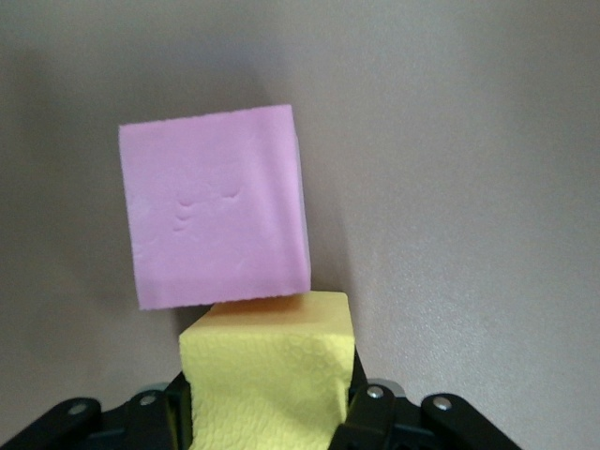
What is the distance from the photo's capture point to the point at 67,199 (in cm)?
18.7

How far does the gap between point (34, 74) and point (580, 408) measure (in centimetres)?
32.3

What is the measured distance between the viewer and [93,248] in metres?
0.187

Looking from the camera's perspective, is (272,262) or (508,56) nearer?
(272,262)

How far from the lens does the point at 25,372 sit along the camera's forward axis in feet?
0.624

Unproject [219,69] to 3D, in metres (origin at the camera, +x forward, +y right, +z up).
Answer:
(0.180, -0.041, 0.078)

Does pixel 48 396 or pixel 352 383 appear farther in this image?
pixel 48 396

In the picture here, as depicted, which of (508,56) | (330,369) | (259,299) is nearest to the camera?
(330,369)

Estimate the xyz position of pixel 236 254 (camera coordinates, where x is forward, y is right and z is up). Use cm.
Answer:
(12.4, -2.2, -1.0)

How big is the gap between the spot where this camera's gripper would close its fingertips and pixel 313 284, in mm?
39

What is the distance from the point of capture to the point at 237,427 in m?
0.120

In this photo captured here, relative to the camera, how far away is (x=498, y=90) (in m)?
0.176

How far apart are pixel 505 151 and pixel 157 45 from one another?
0.181 m

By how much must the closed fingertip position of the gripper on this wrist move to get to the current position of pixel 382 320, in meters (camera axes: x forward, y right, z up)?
(0.017, 0.051, 0.013)

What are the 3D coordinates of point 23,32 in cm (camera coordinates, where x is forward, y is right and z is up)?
(18.6, -14.3, 10.0)

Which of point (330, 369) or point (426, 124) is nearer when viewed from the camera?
point (330, 369)

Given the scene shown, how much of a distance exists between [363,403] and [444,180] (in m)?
0.115

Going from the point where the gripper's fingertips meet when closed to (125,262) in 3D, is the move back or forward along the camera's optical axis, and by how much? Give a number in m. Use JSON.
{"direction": "forward", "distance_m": 0.023}

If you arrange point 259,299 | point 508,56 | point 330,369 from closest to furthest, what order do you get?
point 330,369 → point 259,299 → point 508,56

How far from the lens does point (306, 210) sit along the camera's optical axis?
0.593 feet

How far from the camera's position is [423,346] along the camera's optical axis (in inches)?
7.08

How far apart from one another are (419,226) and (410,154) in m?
0.036

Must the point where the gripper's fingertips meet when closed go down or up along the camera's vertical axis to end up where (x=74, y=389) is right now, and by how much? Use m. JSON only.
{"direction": "down", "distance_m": 0.026}

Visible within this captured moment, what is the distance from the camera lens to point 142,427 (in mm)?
99

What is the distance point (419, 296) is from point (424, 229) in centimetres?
3.4

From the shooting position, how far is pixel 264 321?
0.423 ft

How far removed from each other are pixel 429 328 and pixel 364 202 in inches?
2.79
